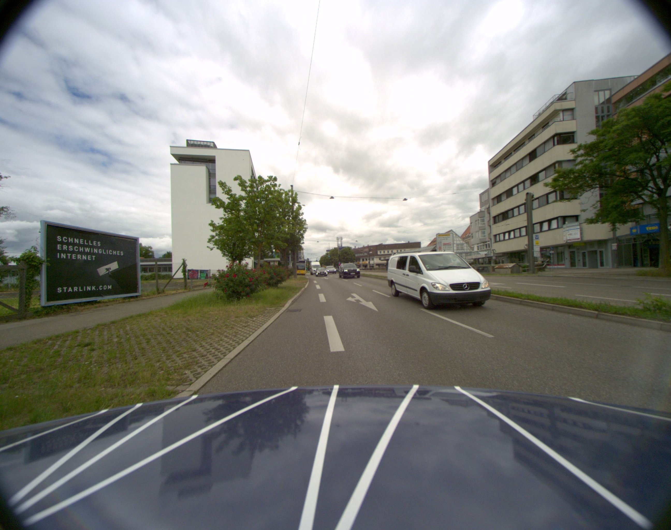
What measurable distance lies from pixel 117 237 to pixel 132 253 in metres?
1.00

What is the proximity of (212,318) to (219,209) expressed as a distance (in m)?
6.31

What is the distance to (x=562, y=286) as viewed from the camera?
47.8ft

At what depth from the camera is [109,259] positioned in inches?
395

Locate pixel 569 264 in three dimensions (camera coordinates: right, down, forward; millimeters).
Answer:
(33234, -442, 33608)

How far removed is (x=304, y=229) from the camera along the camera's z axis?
2371cm

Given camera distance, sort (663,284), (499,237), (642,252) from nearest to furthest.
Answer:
1. (663,284)
2. (642,252)
3. (499,237)

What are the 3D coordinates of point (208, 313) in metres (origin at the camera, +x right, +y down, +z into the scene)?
(-4.43, 1.58, 8.11)

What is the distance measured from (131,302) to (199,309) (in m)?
5.00

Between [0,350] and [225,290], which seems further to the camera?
[225,290]

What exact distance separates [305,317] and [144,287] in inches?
377

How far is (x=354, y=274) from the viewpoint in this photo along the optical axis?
86.8 ft

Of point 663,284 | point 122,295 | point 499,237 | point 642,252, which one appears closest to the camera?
point 122,295

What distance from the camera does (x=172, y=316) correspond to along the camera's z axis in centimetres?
812

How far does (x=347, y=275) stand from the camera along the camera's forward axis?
26.6m

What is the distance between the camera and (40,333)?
244 inches

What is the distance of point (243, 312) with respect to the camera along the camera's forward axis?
26.4 feet

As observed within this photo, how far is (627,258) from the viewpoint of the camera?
27.7 meters

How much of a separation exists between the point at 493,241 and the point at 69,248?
193 ft

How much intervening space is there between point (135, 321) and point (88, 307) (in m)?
3.84

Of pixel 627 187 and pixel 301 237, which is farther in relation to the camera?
pixel 301 237

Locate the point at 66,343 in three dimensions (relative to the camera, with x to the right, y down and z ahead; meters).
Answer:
(-6.18, 1.73, 5.38)
